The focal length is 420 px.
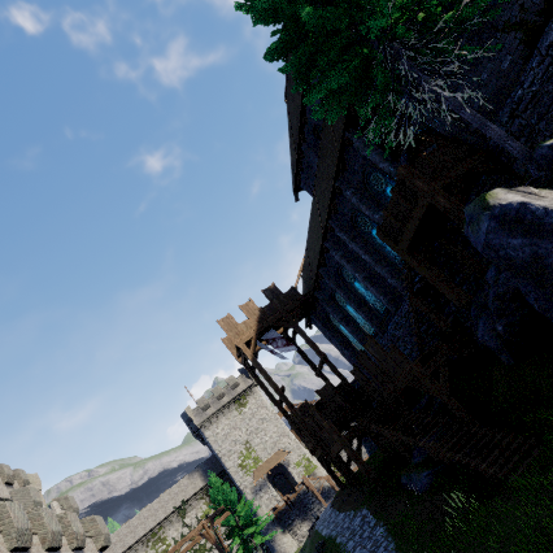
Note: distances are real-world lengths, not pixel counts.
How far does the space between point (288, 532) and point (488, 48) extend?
5521 cm

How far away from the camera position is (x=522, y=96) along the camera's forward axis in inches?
466

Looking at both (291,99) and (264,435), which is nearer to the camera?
(291,99)

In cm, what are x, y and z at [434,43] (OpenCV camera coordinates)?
(413, -609, 1087)

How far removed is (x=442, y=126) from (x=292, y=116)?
53.1ft

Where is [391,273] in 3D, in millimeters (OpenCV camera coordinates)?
(6007, -173, 21653)

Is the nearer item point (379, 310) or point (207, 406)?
point (379, 310)

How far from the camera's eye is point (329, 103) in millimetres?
12206

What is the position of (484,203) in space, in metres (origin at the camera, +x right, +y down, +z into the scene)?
(4.65, -1.63, 9.25)

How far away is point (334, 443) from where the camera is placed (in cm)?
2168

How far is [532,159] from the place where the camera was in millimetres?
9786

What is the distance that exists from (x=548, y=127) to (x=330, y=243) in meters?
14.4

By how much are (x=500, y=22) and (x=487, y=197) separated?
616 cm

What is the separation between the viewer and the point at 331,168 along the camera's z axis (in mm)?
21271

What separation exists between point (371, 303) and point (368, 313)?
91 cm

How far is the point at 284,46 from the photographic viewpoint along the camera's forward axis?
1272 centimetres

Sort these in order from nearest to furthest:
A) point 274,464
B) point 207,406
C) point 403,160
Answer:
1. point 403,160
2. point 274,464
3. point 207,406

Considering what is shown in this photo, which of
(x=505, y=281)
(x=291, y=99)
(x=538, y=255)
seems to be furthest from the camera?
(x=291, y=99)

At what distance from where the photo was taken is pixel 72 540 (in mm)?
20825

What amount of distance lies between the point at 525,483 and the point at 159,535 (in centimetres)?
5485

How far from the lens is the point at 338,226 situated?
23288mm

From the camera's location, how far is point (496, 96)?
504 inches

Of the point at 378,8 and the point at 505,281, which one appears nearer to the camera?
the point at 378,8
